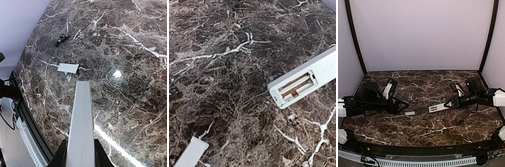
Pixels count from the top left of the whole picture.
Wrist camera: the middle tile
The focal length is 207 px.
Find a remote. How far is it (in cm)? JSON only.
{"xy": [325, 70], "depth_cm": 26.5}
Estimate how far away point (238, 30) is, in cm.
41.3
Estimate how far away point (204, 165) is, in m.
0.247
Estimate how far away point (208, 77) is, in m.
0.323
